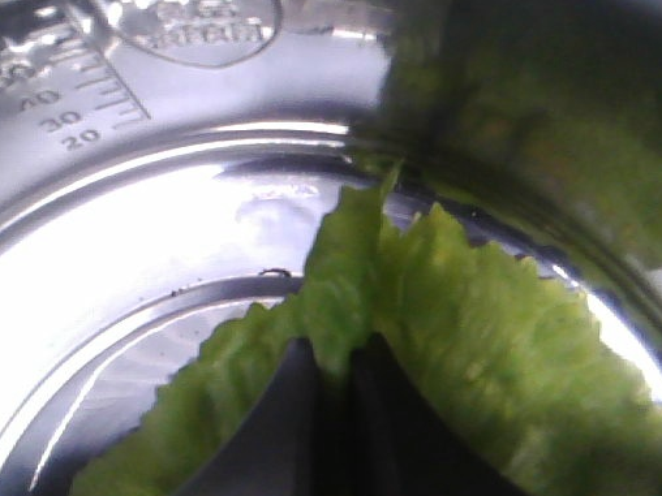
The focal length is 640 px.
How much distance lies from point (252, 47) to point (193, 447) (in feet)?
0.247

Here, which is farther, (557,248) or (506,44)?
(557,248)

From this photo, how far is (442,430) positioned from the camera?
8.6cm

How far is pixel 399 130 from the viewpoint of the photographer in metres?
0.136

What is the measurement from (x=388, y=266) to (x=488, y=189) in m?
0.034

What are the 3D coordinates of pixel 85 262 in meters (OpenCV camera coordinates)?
(-0.057, 0.003, 0.151)

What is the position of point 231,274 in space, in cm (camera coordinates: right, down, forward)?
(-2.3, 0.6, 14.8)

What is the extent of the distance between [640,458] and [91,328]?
0.385ft

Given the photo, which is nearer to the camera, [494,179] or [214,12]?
[214,12]

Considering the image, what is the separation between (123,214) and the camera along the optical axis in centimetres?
15.1

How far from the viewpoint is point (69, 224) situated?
0.496 feet

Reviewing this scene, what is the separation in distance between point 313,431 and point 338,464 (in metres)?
0.023

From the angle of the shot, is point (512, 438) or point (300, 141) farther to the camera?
point (300, 141)

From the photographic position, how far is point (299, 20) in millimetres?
114

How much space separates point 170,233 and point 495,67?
8.1cm

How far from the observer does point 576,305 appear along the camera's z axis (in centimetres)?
12.7

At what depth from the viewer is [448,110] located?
0.125 m

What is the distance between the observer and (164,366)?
14.8 cm

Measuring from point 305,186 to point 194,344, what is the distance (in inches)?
1.73

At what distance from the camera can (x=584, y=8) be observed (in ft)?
0.309

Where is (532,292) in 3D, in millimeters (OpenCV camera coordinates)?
(40, 9, 129)
